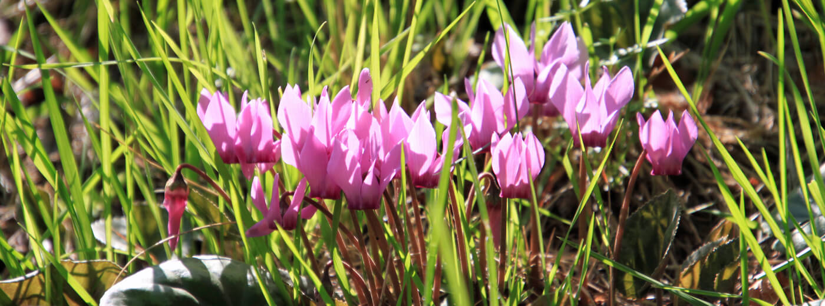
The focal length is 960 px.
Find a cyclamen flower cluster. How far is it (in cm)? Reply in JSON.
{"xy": [383, 133], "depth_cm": 27.0}
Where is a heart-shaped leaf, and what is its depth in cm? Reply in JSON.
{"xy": [647, 240], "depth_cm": 33.0}
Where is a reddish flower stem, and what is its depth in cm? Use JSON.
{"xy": [418, 228], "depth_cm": 30.7}
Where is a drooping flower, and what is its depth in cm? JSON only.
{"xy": [545, 63], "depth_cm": 32.8}
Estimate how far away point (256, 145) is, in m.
0.280
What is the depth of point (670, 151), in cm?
28.5
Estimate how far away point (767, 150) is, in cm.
44.5
